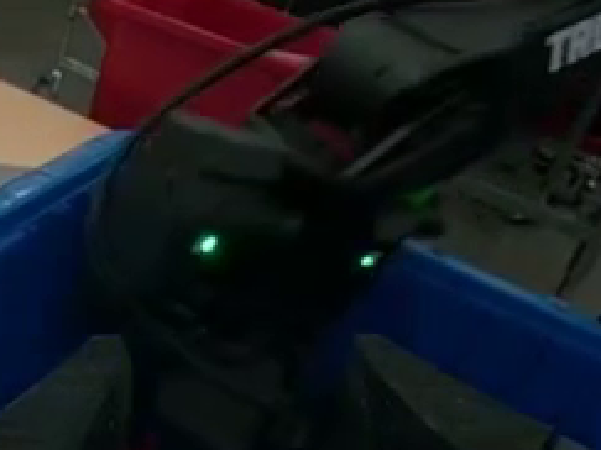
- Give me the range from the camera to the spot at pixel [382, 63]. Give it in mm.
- Approx. 344 millimetres.
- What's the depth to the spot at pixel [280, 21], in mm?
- Approx. 1459 millimetres.
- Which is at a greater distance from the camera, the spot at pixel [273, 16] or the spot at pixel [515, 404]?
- The spot at pixel [273, 16].
